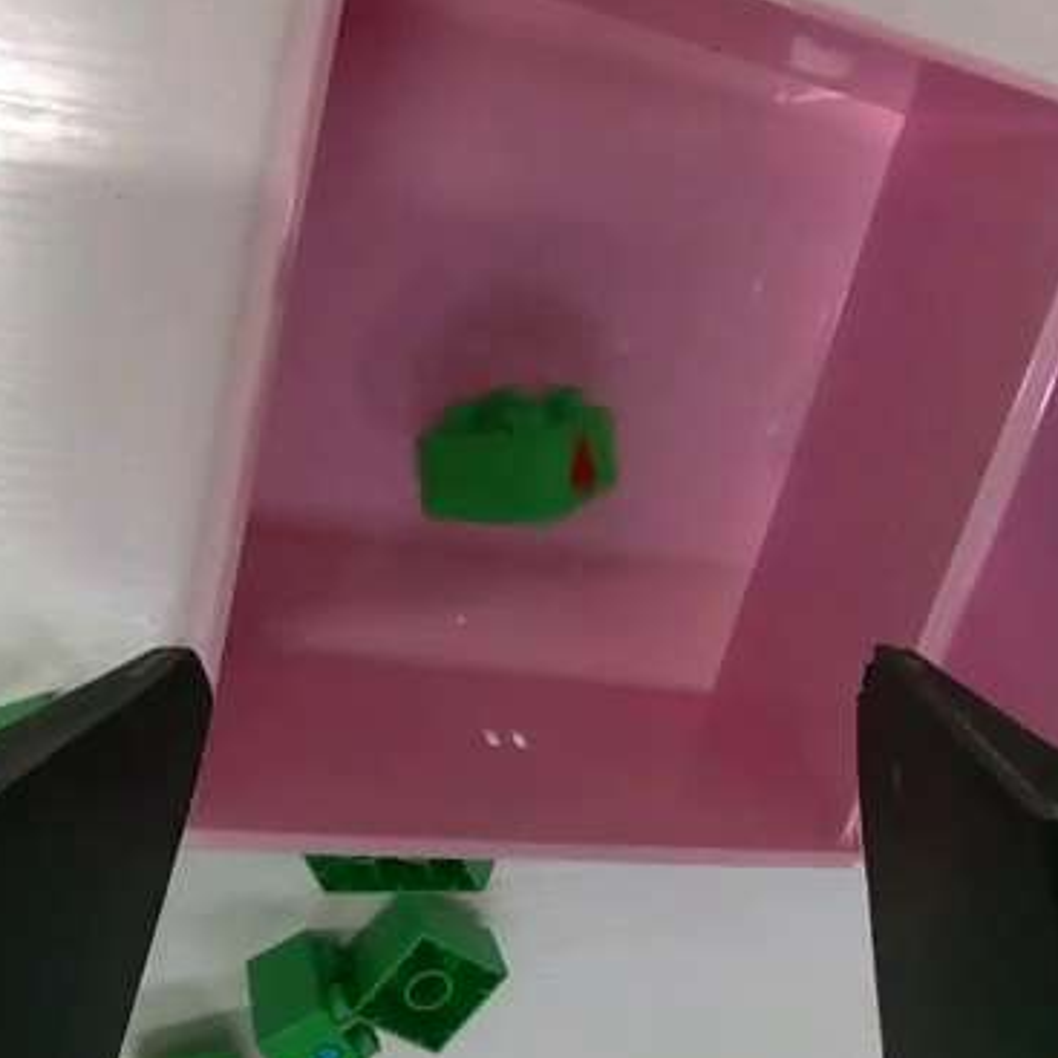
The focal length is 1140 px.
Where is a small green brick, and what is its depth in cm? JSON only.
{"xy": [309, 1036], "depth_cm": 28.6}
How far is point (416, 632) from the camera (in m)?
0.282
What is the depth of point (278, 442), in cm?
25.3
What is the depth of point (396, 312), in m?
0.250
